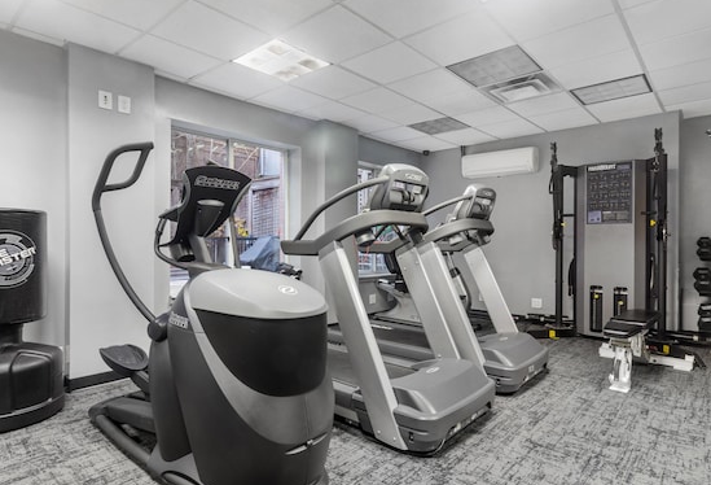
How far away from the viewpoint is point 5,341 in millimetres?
2733

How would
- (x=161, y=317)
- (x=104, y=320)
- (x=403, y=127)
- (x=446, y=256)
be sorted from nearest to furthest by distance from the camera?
(x=161, y=317)
(x=104, y=320)
(x=446, y=256)
(x=403, y=127)

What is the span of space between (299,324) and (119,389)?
251cm

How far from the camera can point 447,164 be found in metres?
7.20

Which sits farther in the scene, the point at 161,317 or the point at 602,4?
the point at 602,4

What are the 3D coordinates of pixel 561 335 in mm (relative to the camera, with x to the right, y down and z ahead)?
(2479, 1119, 5064)

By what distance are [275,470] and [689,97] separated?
5493 mm

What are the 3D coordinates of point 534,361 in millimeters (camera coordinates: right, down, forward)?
(1462, 972, 3432)

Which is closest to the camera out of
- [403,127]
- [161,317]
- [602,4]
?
[161,317]

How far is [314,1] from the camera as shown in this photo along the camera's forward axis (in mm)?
2784

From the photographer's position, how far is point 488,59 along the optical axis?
3.65 metres

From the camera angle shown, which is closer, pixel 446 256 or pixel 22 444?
pixel 22 444

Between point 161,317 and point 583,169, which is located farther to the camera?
point 583,169

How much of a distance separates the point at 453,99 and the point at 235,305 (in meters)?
3.89

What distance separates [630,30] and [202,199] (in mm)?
3277

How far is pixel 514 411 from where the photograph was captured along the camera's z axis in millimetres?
2902

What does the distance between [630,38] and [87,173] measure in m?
4.38

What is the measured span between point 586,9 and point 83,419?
4306 millimetres

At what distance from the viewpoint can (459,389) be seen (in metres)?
2.51

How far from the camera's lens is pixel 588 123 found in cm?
569

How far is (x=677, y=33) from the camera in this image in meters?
3.21

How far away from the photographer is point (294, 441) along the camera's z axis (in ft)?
5.37

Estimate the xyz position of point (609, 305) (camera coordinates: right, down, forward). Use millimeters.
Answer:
(2990, 744, 4969)
